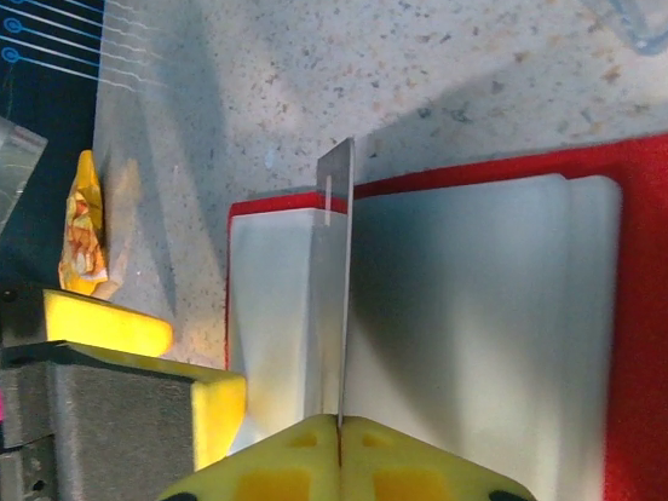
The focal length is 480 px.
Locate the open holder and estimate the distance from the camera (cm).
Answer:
(660, 337), 7.1 cm

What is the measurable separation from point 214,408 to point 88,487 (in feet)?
0.120

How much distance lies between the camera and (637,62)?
0.260ft

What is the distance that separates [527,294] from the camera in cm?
9.1

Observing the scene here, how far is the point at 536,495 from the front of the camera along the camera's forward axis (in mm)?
85

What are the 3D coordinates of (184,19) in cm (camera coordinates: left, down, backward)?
(9.3, -14.4, -29.9)

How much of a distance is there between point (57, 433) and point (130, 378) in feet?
0.070

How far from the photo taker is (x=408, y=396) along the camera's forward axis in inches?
4.46

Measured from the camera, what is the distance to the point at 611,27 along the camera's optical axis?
84mm

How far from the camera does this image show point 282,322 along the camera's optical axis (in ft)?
0.496

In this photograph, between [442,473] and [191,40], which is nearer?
[442,473]

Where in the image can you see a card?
(339, 264)

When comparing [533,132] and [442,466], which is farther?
[533,132]

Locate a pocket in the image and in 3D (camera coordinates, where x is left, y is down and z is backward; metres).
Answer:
[466, 337], at (-0.029, 0.019, -0.101)

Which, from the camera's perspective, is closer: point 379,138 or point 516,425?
point 516,425

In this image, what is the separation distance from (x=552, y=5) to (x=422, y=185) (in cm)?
4.4

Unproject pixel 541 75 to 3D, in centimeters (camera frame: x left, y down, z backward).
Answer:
(-4.1, -3.4, -9.4)

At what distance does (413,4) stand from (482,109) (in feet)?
0.138

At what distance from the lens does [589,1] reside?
0.286 feet

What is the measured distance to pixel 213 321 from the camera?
8.55 inches
